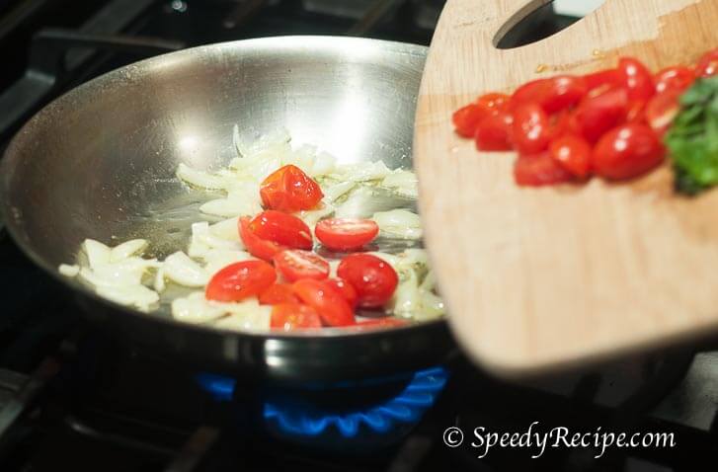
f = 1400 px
The halved cherry tomato near <550, 93> is how far from the camera? In millimeters, please. Digits only.
=> 562
Distance of the blue flame near <344, 421> relative to the halved cherry tomato near <550, 93>? In millimeters, please. Digits only.
=> 158
At what distance from the camera does the blue flame near <344, 421> appear? In millimeters, please. Digits only.
=> 577
Under 1200 mm from the camera, the surface at <491, 235>?
=> Yes.
Which one is less deep in the scene, the surface at <100, 91> or the surface at <629, 273>?
=> surface at <629, 273>
Check: the surface at <595, 208> nearer than 300 mm to camera?
=> No.
